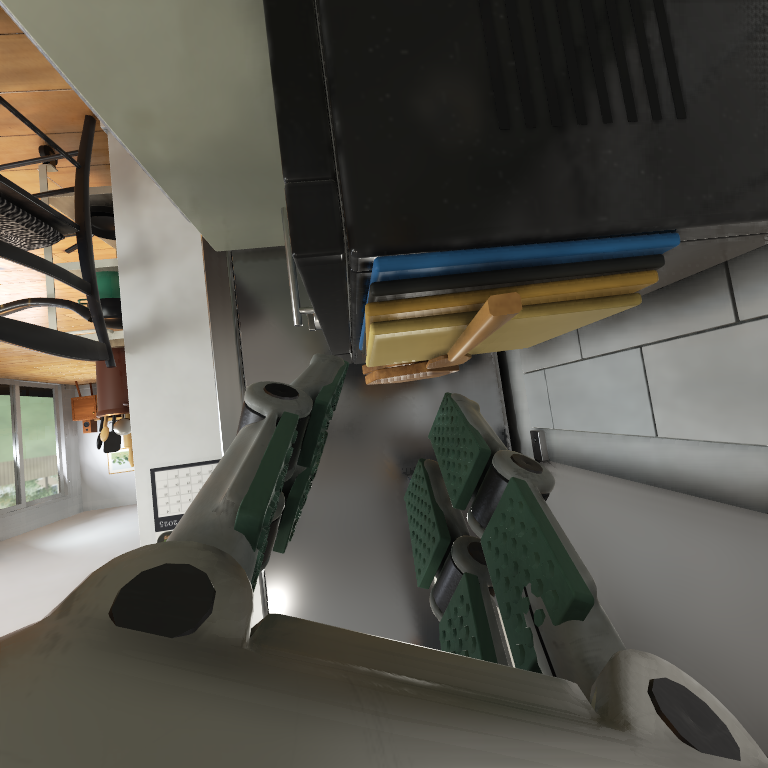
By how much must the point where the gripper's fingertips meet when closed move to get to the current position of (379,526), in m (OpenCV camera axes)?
(-0.007, 0.259, 0.587)

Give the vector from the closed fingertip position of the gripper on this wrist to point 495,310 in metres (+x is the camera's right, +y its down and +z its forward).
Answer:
(0.057, -0.061, 0.050)

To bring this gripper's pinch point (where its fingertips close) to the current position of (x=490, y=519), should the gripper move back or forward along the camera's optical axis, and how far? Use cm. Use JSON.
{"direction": "back", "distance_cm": 3.8}

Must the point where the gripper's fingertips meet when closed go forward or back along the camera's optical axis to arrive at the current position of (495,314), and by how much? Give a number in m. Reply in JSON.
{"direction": "forward", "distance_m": 0.050}

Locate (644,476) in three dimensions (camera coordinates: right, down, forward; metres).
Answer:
(0.317, 0.113, 0.436)

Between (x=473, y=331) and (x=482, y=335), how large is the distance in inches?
0.44

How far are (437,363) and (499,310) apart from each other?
8.25 inches

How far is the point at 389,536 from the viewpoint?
0.71 m

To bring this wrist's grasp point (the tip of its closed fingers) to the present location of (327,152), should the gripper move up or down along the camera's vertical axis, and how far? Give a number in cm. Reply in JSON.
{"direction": "up", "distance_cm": 15.3}

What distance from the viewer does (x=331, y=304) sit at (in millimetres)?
281

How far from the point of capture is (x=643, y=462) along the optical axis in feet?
1.43

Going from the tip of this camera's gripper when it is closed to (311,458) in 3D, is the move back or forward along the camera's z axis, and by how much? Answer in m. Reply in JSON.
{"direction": "back", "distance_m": 0.031}

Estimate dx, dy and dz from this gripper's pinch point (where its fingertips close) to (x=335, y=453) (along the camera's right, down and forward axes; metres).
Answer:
(-0.095, 0.114, 0.592)

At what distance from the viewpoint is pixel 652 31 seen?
0.724ft

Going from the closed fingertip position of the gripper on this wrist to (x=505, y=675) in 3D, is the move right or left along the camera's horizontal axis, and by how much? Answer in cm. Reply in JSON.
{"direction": "right", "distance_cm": 1.6}

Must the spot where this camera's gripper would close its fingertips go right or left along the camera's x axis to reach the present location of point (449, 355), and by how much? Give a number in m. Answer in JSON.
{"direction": "right", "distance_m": 0.064}

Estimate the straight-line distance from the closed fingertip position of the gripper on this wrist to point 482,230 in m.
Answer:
0.15

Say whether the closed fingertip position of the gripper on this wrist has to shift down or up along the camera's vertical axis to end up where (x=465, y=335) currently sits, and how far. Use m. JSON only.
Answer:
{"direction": "up", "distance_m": 0.059}

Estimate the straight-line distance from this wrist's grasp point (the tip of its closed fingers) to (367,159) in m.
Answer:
0.17
